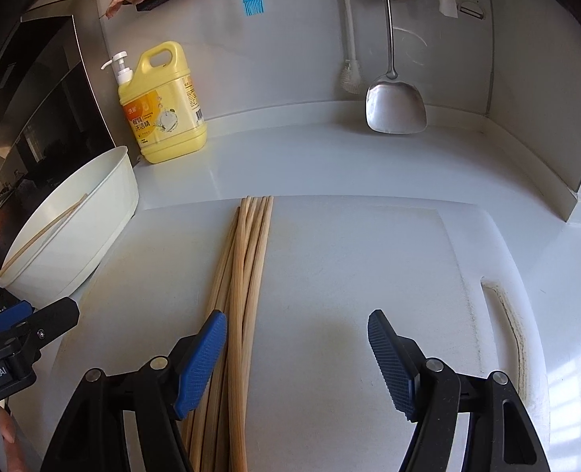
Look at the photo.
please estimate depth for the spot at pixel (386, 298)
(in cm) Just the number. 13.6
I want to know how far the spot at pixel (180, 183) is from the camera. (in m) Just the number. 0.315
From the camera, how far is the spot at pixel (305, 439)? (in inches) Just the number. 3.4
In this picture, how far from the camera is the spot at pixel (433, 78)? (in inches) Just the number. 12.3
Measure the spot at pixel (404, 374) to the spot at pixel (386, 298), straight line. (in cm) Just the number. 7.5
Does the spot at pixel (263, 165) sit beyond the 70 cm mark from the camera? no
